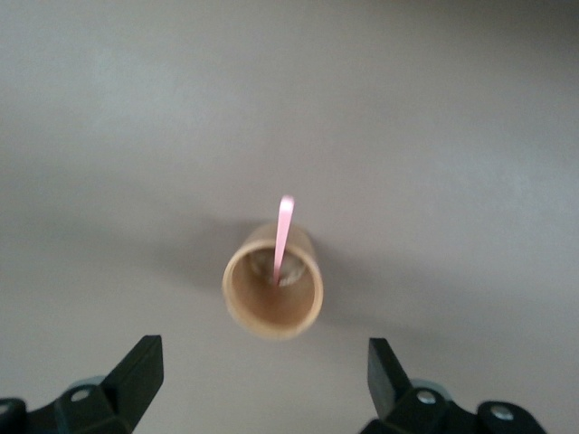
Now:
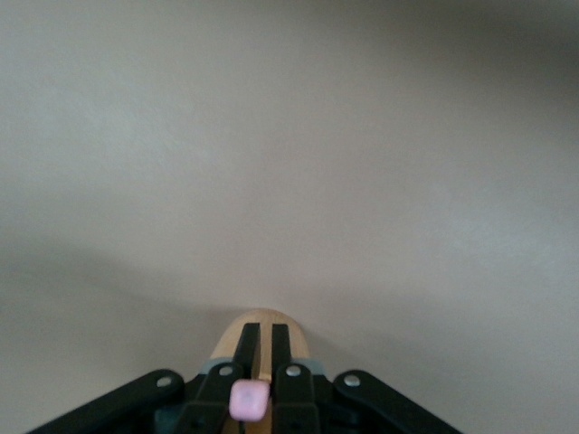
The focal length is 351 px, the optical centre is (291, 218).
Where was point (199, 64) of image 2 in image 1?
[224, 21]
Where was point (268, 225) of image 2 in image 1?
[285, 152]
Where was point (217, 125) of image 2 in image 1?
[241, 71]
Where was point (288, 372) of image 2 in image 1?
on the gripper
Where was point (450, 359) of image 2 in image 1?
[433, 255]
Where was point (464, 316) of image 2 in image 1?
[444, 221]
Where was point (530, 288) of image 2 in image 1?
[498, 198]
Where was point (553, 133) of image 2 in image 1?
[521, 67]
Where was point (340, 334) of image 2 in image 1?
[345, 237]
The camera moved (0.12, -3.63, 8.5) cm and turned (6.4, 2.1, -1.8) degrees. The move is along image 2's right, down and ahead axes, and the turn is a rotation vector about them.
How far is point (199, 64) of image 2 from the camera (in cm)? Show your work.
Match in image 1: (224, 21)
Lens distortion: small
Without the rotation = (224, 21) rotated by (-6.4, -2.1, 1.8) degrees = (220, 66)
Disparity in x = 220 - 199 = 21 px
Pixels from centre = 220 - 291 = -71 px
Depth = (focal length * move right - pixels from centre * move ahead) / disparity = (351 * 0.12 - (-71) * 8.5) / 21 = (42.12 - (-603.5)) / 21 = 645.62 / 21 = 30.7 cm
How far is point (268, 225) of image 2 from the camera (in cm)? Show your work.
Match in image 1: (285, 152)
Lens distortion: small
Without the rotation = (285, 152) rotated by (-6.4, -2.1, 1.8) degrees = (274, 192)
Disparity in y = 192 - 225 = -33 px
Pixels from centre = 192 - 218 = -26 px
Depth = (focal length * move down - pixels from centre * move ahead) / disparity = (351 * (-3.63) - (-26) * 8.5) / (-33) = (-1274.13 - (-221)) / (-33) = -1053.13 / (-33) = 31.9 cm
